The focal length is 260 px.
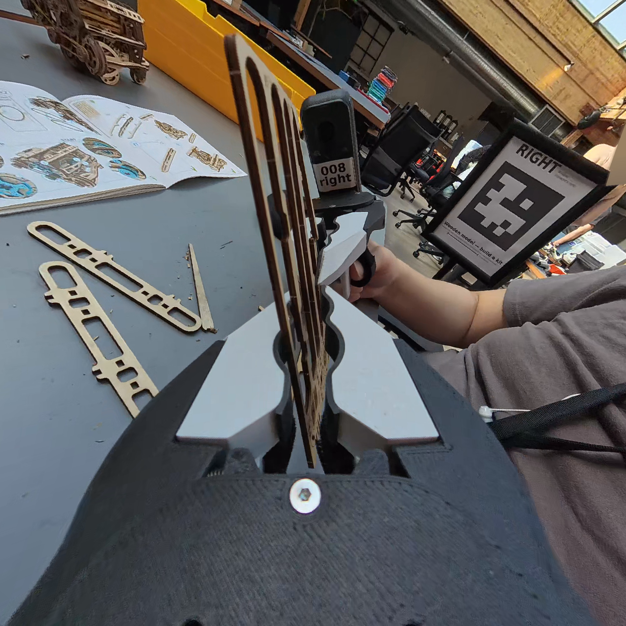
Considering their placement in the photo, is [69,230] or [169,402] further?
[69,230]

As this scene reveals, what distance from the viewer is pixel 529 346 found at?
289 millimetres

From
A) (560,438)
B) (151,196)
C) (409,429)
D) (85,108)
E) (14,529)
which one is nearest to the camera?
(409,429)

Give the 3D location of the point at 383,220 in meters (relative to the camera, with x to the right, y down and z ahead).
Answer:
(0.059, -0.078, 0.221)

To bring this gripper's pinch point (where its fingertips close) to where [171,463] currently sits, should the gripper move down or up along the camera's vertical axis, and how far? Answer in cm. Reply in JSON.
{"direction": "down", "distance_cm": 4.8}

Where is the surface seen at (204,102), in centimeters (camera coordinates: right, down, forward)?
(-20.3, -39.5, 49.3)

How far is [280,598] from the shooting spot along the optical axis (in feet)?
0.128

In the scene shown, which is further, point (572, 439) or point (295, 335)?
point (572, 439)

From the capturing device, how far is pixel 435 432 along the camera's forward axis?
65 millimetres

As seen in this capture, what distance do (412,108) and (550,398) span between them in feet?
7.575

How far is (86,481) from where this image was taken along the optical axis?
0.395 feet

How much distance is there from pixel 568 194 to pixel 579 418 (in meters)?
0.590

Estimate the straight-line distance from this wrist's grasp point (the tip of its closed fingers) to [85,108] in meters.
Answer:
0.342

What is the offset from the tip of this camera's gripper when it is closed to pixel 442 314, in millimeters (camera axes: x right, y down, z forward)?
(181, 17, 213)

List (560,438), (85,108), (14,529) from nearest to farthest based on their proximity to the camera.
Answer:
(14,529) < (560,438) < (85,108)

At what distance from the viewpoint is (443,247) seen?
0.762m

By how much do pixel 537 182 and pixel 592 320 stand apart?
499 mm

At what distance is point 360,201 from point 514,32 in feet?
26.105

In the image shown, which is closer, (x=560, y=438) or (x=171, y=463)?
(x=171, y=463)

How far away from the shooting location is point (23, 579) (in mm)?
97

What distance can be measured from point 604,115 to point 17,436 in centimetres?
839.8

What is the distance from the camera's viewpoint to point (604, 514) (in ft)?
0.609

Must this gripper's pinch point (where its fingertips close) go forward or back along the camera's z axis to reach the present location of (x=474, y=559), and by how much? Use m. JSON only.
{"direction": "back", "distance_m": 0.110}

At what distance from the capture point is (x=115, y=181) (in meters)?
0.236

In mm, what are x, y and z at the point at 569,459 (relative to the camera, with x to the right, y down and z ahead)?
(209, 119, 214)

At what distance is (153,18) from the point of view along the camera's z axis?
426 millimetres

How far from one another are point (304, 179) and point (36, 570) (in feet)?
0.664
